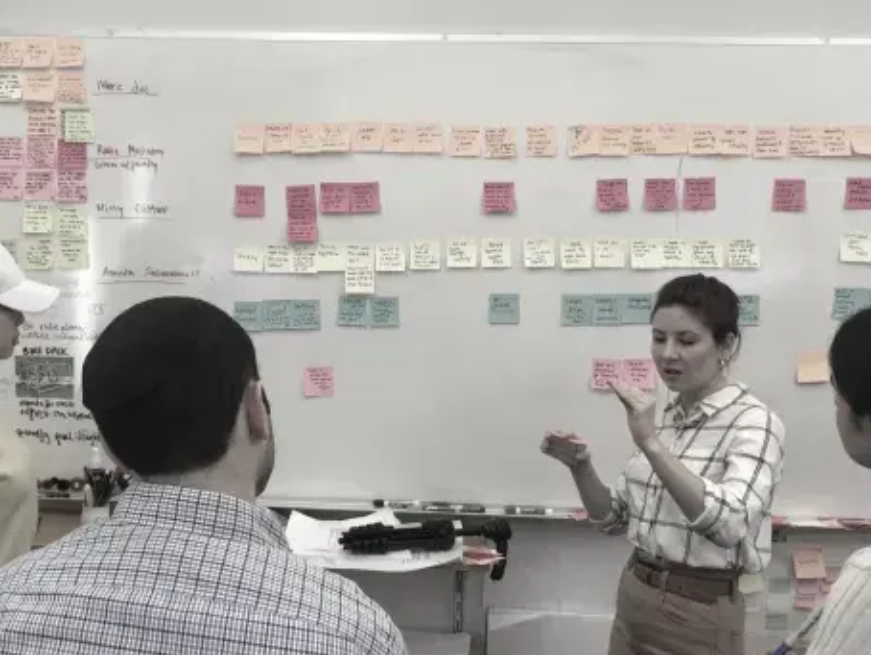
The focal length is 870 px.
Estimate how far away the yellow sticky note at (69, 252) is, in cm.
267.2
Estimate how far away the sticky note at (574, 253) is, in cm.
259.6
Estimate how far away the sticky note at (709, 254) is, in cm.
258.0
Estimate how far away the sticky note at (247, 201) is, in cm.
263.1
